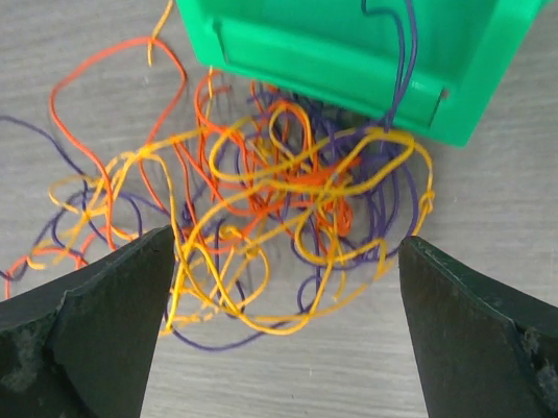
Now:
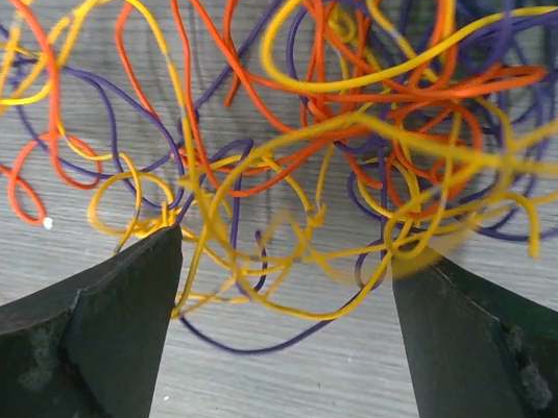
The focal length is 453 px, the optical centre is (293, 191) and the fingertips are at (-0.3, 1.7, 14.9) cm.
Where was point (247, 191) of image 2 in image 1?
[222, 249]
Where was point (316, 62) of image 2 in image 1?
[243, 166]
